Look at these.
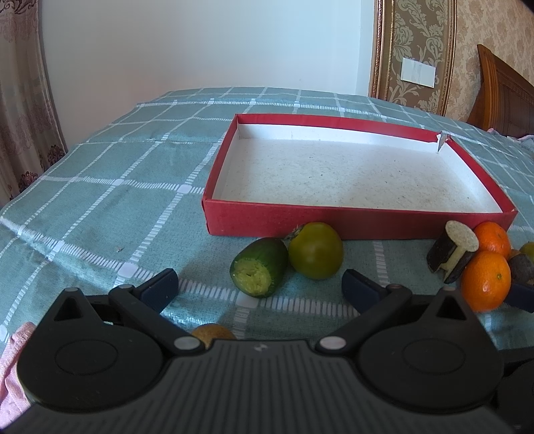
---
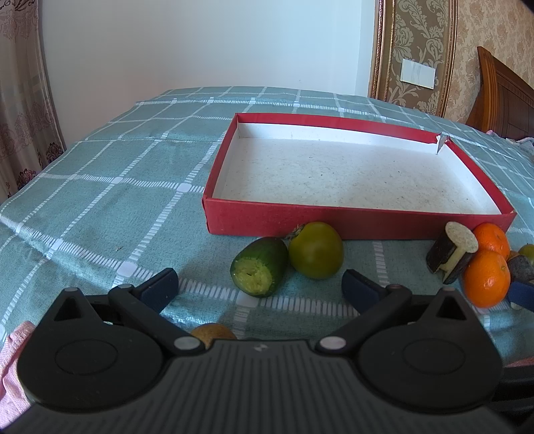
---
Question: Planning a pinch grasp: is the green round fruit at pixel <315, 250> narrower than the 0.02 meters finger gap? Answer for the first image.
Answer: no

